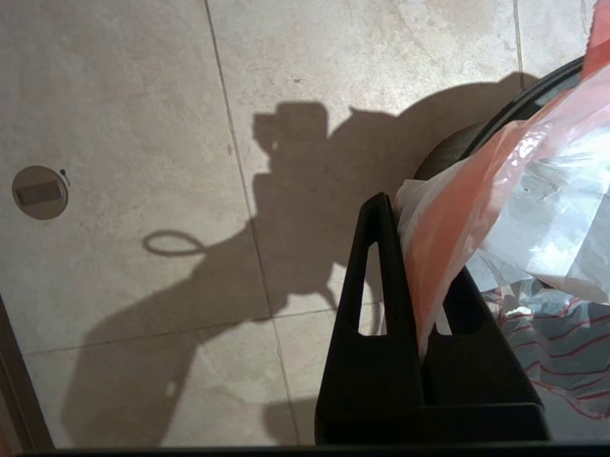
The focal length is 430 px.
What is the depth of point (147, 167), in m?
0.459
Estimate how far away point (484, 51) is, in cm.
43.5
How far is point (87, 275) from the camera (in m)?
0.482
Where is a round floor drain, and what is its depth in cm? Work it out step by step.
Location: (38, 188)
Edge pixels: (27, 167), (52, 218)
Span in the image = √((52 − 27)² + (218 − 167)²) = 57 px
Real span ≈ 5.9 cm
Depth = focal length × real span ÷ span in the image = 430 × 5.9 ÷ 57 = 44.5 cm
